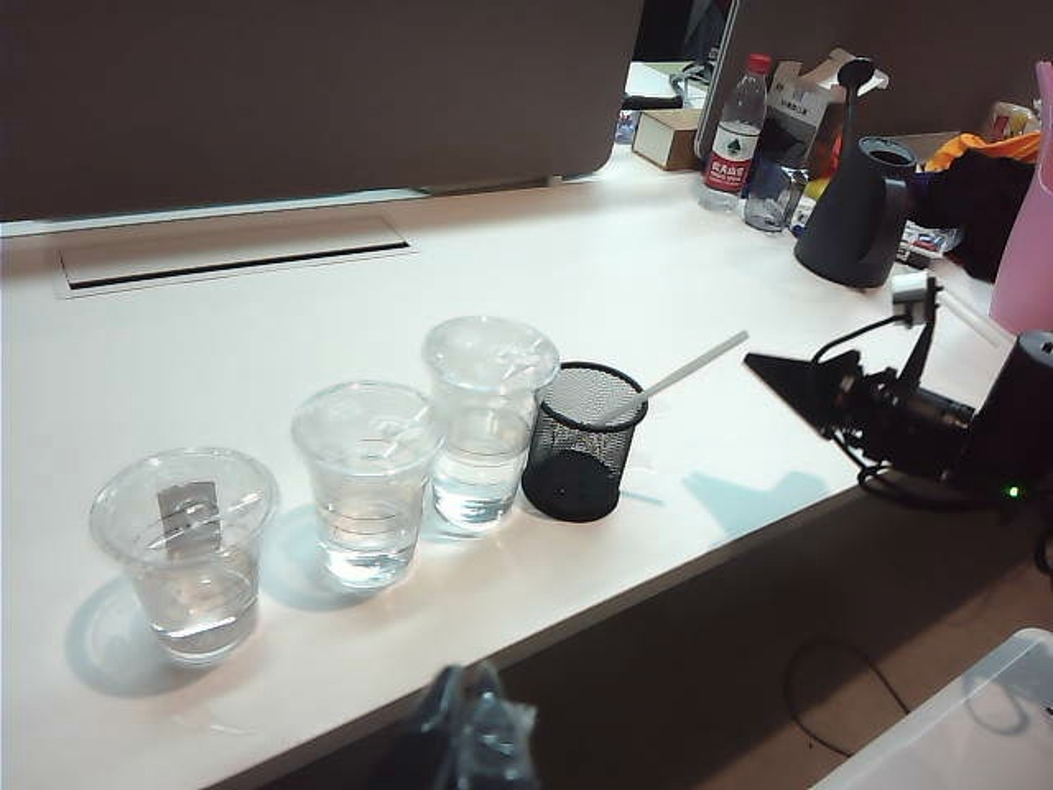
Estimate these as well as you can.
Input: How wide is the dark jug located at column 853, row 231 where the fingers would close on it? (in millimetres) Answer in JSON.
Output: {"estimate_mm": 116}
